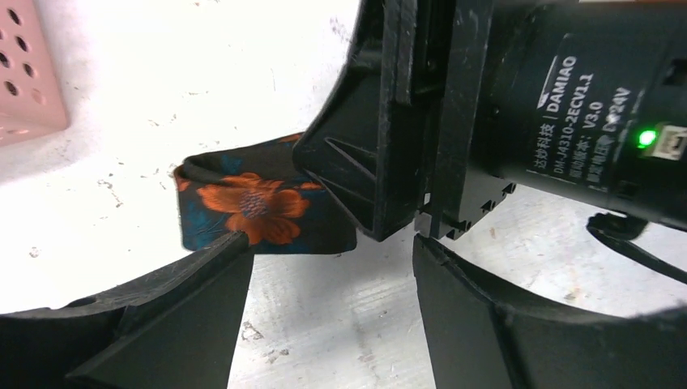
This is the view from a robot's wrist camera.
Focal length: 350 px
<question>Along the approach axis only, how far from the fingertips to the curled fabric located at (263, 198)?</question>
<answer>30 mm</answer>
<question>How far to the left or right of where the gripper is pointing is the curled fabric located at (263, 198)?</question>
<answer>Left by 34 mm</answer>
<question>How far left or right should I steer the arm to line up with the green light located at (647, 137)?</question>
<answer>Right by 74 mm</answer>
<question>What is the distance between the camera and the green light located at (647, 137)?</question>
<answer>78 mm</answer>
